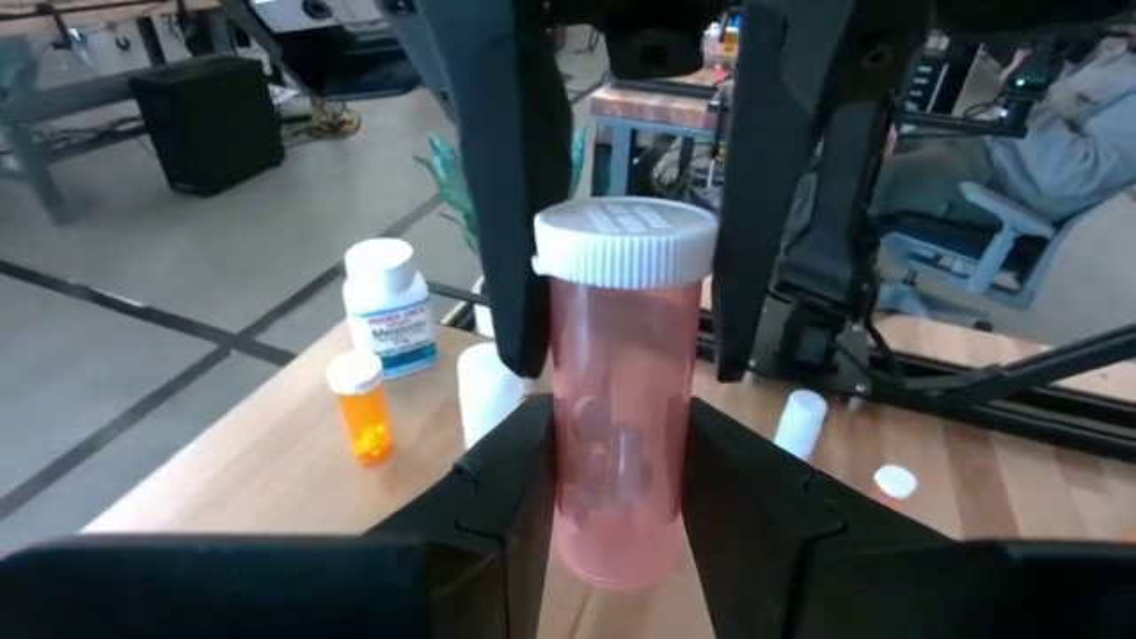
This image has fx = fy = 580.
> How much length does the white bottle at 384,286 have, in centimeters?
8.8
> To grasp the salmon-orange medicine bottle at 357,366, what opening width is needed, in centimeters?
2.3
> Out of the salmon-orange medicine bottle at 357,366 and the white bottle at 384,286, which one is the farther away?
white bottle
> What width must the gripper clear to close on the white bottle at 384,286, in centimeters?
5.0
> What's the depth to the pink bottle at 625,247, in centimeters?
7.6
> Not the pixel distance, the real one: how far is the pink bottle at 625,247 from the salmon-orange medicine bottle at 357,366, in centimeters?
25.1
